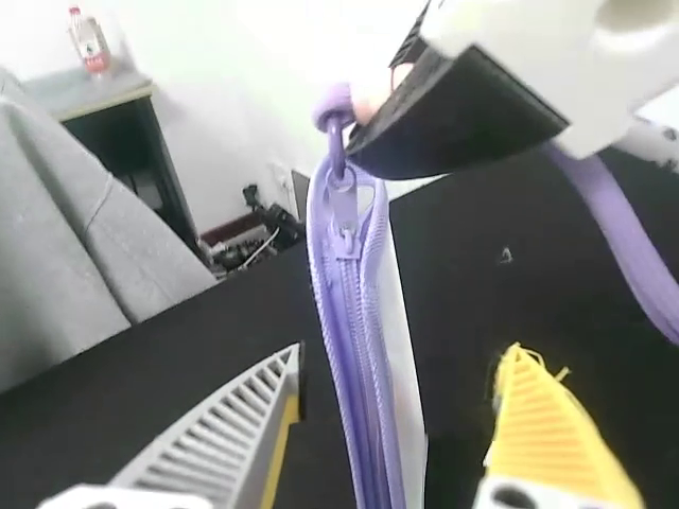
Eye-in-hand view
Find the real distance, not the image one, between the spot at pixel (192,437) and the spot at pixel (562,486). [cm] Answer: 6.5 cm
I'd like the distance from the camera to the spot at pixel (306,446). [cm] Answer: 34.5 cm
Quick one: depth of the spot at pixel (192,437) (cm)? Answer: 8.9 cm
